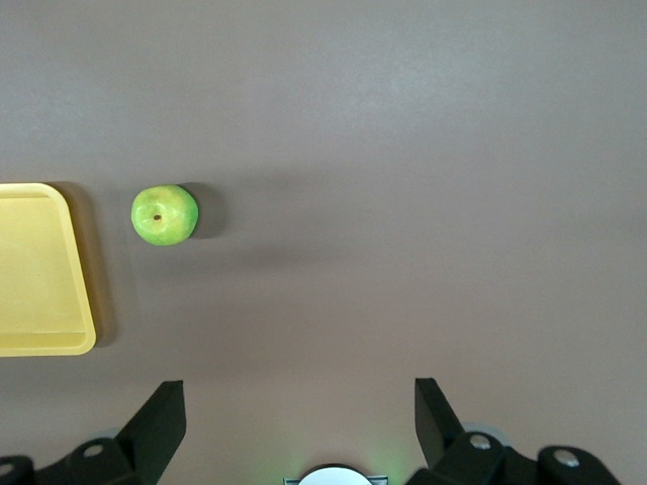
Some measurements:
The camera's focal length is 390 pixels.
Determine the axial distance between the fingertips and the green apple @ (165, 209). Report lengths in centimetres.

~33.7 centimetres

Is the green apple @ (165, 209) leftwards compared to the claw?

Yes

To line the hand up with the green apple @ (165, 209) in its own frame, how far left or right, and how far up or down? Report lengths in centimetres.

Left 18.7 centimetres and up 6.5 centimetres

